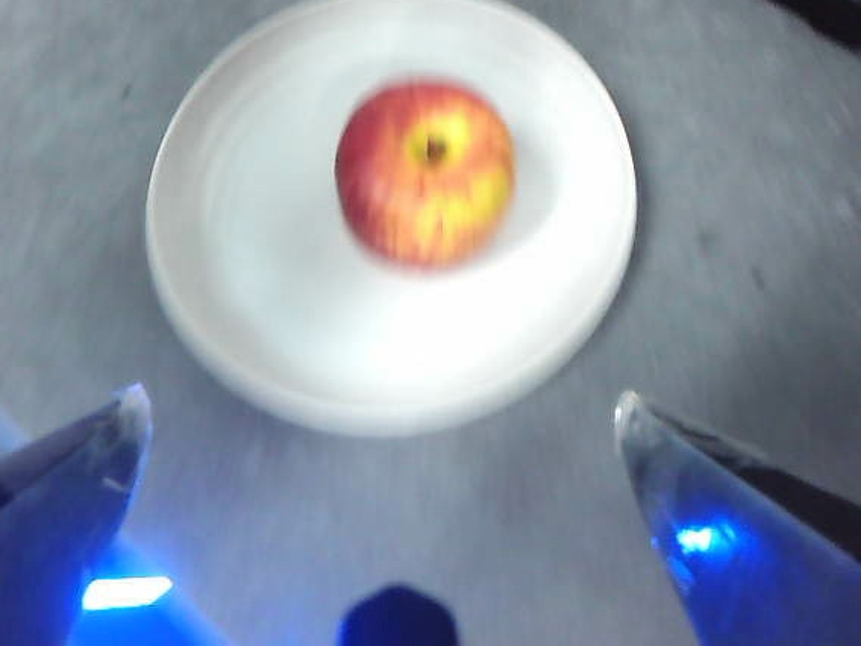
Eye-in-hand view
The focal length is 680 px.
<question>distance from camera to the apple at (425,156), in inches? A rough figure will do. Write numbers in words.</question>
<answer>Nine inches</answer>
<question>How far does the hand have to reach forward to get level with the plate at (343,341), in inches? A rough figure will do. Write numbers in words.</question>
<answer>Six inches</answer>
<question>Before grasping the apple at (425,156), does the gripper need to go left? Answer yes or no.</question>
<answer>No</answer>
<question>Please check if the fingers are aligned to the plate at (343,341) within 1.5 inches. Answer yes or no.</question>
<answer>No</answer>
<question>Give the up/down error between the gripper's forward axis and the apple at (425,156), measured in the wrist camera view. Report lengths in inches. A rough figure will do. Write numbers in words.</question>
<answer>Up one inch</answer>
